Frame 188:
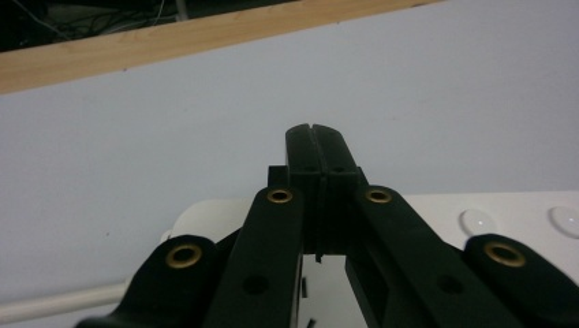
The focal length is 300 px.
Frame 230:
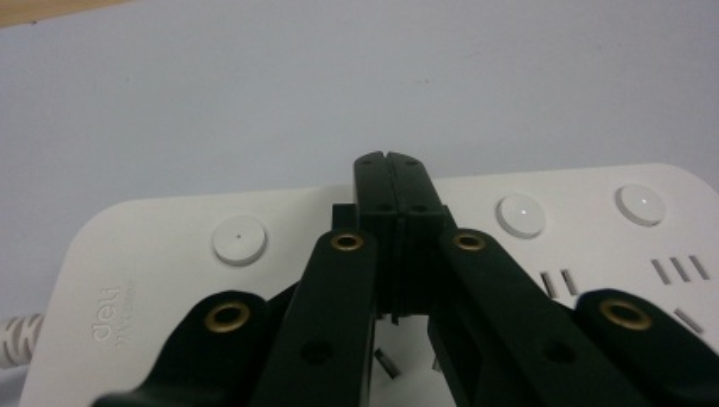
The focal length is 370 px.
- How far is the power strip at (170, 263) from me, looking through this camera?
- approximately 9.9 centimeters
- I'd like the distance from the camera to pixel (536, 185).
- approximately 12.2 centimeters
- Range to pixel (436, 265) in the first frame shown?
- approximately 5.4 centimeters
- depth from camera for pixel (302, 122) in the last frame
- approximately 17.4 centimeters
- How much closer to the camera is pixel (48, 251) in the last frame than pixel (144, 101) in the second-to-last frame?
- 8.6 centimeters
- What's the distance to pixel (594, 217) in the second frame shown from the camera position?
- approximately 11.7 centimeters
